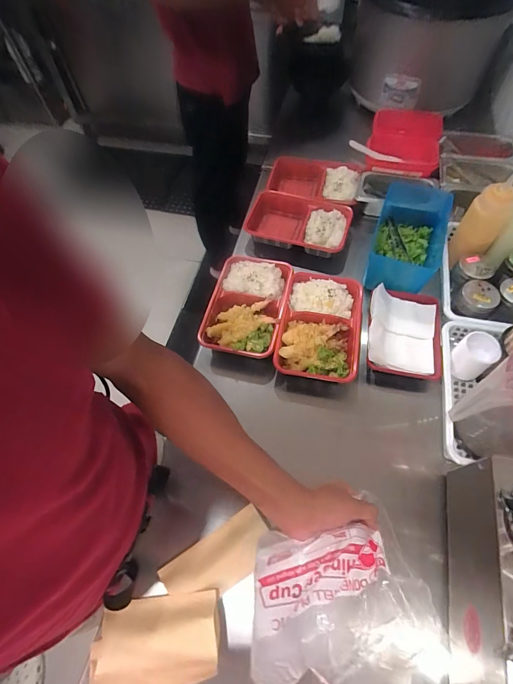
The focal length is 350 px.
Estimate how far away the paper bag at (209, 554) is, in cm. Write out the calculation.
Endpoints: (168, 594), (266, 523)
Physical size ≈ 16.8 cm
Apparent size = sqrt((266 - 168)^2 + (594 - 523)^2) = 121 px
Distance = focal length * physical size / apparent size = 350 * 16.8 / 121 = 48.6 cm
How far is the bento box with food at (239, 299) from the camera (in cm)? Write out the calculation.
Endpoints: (256, 258), (231, 354)
Physical size ≈ 19.1 cm
Apparent size = sqrt((256 - 231)^2 + (354 - 258)^2) = 99 px
Distance = focal length * physical size / apparent size = 350 * 19.1 / 99 = 67.5 cm
